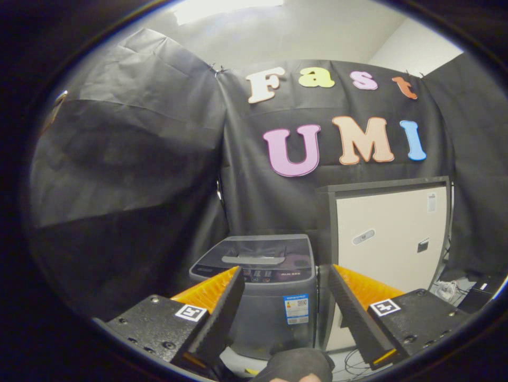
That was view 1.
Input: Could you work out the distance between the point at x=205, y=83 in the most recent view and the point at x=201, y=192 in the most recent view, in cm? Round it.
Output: 41cm
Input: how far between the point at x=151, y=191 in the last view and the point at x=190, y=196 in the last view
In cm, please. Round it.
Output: 12cm
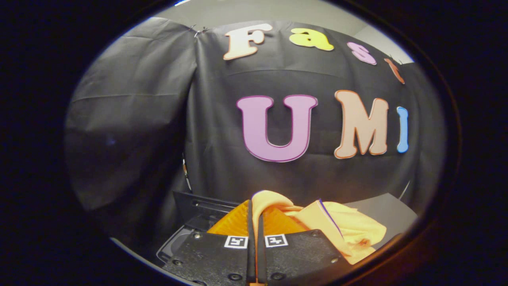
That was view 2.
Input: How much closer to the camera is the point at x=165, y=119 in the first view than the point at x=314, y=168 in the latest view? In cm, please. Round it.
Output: 10cm
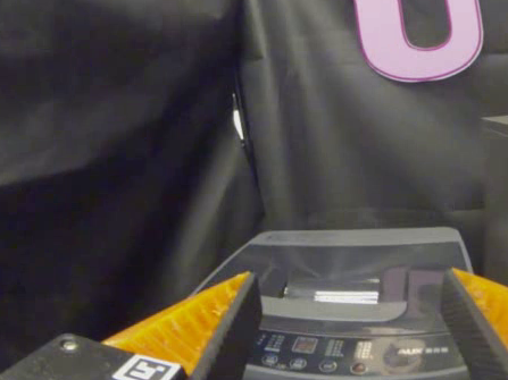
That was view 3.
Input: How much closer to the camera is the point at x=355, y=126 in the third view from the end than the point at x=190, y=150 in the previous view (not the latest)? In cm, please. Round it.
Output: 13cm
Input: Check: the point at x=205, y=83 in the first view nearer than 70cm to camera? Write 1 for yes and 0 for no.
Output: 1
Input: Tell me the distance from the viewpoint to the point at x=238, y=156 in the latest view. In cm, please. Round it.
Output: 44cm
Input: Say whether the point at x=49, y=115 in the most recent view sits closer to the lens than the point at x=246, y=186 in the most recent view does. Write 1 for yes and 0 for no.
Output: 1
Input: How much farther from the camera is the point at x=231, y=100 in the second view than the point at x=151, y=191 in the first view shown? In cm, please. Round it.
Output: 15cm
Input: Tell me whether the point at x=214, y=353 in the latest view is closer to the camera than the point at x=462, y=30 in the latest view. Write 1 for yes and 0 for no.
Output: 1
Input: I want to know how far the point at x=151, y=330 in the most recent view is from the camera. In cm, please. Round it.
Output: 11cm
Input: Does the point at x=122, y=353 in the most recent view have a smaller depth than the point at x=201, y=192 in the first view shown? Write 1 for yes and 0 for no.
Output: 1
